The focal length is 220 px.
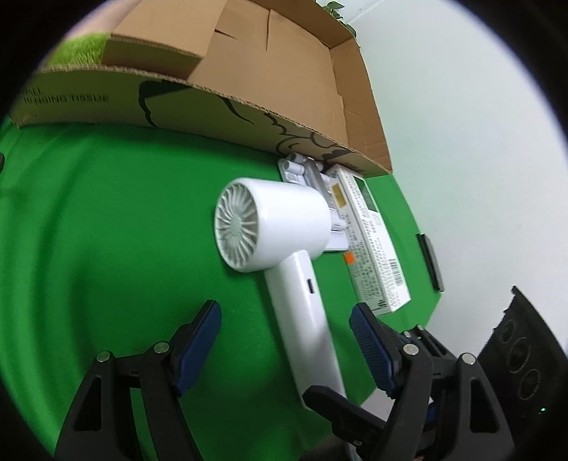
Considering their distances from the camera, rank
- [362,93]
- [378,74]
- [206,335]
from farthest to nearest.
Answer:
[378,74] → [362,93] → [206,335]

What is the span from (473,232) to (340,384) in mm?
638

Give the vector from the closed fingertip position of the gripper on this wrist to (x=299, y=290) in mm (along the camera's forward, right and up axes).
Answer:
(3, 8, 8)

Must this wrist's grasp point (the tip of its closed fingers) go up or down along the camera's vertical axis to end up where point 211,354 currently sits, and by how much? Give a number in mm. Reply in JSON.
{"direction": "down", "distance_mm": 31}

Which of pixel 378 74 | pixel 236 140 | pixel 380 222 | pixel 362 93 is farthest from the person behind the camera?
pixel 378 74

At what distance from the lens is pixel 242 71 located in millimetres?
200

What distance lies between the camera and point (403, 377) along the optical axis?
0.062 m

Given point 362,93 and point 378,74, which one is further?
point 378,74

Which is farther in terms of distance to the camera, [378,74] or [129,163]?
[378,74]

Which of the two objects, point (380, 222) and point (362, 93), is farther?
point (362, 93)

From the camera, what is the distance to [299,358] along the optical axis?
130 mm

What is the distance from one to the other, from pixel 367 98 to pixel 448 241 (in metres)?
0.484

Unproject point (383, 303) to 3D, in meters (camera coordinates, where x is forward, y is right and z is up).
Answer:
(0.210, 0.102, -0.059)

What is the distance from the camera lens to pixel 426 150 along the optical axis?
0.572 meters

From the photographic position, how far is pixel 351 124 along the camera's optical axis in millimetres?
342

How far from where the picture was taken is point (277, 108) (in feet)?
0.783

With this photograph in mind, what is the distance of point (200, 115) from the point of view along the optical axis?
134 mm

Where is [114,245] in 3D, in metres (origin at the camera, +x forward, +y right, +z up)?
(0.102, -0.104, 0.002)

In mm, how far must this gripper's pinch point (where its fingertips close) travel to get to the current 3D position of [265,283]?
40

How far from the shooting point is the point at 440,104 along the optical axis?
49.8 cm

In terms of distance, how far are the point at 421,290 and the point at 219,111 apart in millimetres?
483

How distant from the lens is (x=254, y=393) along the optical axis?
123 mm

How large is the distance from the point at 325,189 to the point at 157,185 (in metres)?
0.169

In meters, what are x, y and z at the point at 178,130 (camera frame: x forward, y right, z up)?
(0.153, -0.095, 0.102)

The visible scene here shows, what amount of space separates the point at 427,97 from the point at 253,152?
772 millimetres

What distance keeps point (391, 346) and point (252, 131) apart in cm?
18.7

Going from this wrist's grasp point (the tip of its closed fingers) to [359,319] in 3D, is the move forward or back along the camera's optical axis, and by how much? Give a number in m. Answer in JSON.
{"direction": "back", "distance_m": 0.023}
